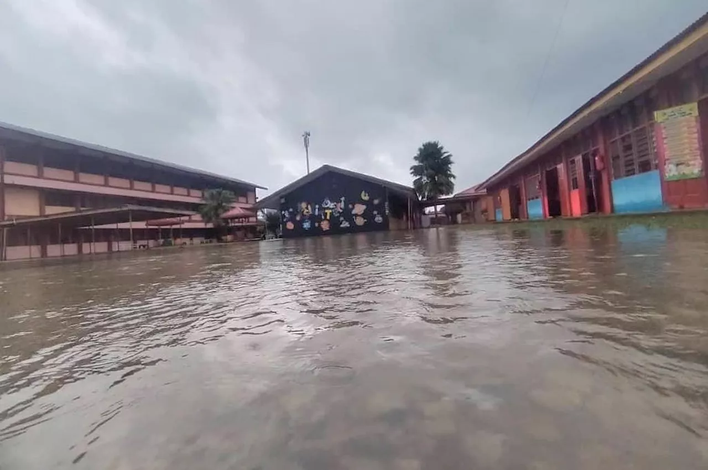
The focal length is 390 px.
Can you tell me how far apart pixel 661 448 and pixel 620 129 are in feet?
38.5

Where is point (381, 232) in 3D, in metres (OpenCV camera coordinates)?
(1.57, -0.15, 22.05)

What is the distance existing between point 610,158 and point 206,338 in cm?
1218

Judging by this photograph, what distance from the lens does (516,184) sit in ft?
70.5

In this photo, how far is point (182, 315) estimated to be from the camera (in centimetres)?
263

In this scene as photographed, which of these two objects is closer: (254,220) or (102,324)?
(102,324)

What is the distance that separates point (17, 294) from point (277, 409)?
4.90 metres

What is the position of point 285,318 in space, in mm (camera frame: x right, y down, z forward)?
(-407, 498, 2346)

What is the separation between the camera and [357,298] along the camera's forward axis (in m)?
2.79

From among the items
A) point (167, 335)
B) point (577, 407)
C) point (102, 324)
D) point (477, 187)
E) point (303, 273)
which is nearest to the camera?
point (577, 407)

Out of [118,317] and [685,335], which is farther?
[118,317]

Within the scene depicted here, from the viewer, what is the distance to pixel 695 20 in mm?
6191

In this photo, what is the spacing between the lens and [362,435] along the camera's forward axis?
1.04m

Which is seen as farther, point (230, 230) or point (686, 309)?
point (230, 230)

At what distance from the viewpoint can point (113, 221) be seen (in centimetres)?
2052

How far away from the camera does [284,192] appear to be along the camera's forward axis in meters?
25.1

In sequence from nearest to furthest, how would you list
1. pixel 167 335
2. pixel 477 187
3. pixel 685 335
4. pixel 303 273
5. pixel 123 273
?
1. pixel 685 335
2. pixel 167 335
3. pixel 303 273
4. pixel 123 273
5. pixel 477 187

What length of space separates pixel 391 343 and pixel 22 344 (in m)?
2.11

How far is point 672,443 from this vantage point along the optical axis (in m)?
0.87

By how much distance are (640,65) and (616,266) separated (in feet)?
22.5

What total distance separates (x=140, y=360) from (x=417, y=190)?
32591 millimetres

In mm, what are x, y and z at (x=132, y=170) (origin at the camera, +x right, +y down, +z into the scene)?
(-15274, -4424, 27125)

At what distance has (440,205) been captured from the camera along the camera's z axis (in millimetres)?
36188
